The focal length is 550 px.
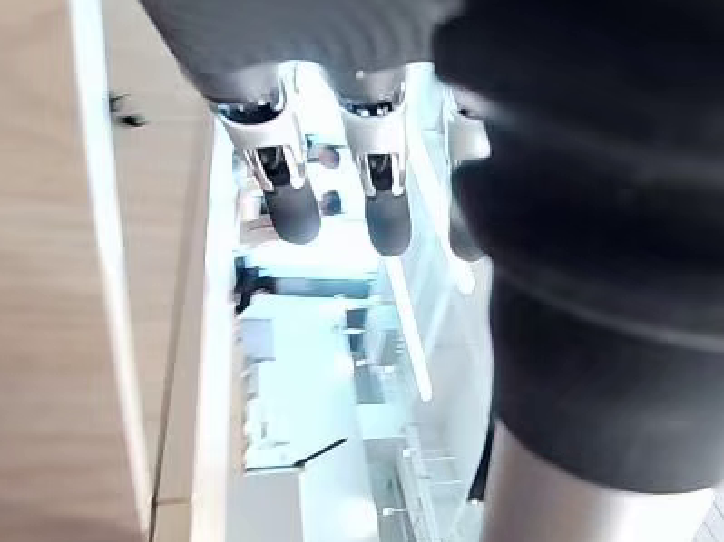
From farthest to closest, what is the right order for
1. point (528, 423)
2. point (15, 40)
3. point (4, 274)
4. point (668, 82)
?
point (4, 274), point (15, 40), point (528, 423), point (668, 82)

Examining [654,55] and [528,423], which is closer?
[654,55]

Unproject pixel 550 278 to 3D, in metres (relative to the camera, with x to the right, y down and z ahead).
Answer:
(0.021, 0.001, 0.060)

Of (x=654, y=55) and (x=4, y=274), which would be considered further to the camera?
(x=4, y=274)

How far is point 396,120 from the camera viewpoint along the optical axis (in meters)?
0.183

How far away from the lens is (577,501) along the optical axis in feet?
0.225

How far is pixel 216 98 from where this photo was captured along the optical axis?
12.7 centimetres

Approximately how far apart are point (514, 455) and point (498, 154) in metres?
0.041

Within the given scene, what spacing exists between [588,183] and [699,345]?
0.023 meters

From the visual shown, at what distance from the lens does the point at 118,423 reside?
0.195m

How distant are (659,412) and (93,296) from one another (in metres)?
0.156

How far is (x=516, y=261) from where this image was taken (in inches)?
2.47

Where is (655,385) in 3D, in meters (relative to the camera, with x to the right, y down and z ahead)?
(0.035, 0.014, 0.061)

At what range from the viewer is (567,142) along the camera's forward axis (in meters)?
0.057

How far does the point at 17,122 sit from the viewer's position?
0.485ft

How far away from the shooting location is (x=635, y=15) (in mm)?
50

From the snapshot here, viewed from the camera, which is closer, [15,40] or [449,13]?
[449,13]

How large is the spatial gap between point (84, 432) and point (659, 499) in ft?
0.603

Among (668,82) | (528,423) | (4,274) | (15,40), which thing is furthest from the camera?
(4,274)

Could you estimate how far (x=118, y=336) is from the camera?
0.183m

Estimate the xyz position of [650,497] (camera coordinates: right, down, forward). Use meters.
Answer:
(0.039, 0.031, 0.067)
